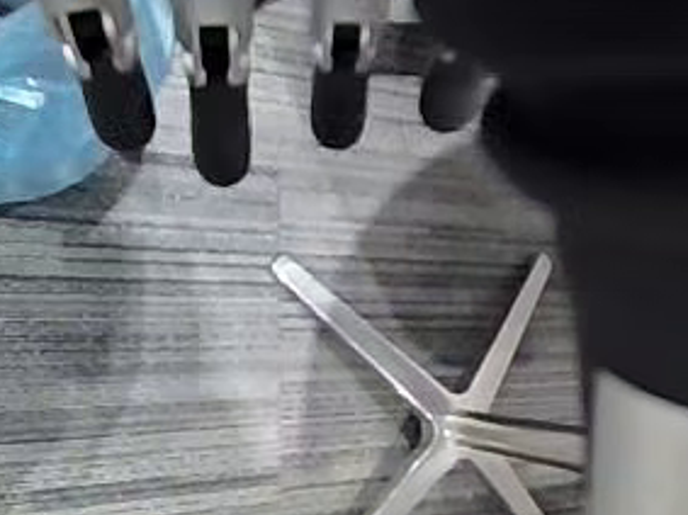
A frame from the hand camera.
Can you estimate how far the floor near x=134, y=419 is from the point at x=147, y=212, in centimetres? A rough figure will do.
Best guess: 17 centimetres.

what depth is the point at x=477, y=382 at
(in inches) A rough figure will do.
Somewhere near 28 inches.

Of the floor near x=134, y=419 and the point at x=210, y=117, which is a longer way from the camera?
The floor near x=134, y=419, by depth.

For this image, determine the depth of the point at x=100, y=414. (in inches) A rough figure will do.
Looks like 23 inches.

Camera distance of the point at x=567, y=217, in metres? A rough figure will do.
Close to 0.06 metres.

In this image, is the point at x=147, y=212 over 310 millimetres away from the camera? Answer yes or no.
yes

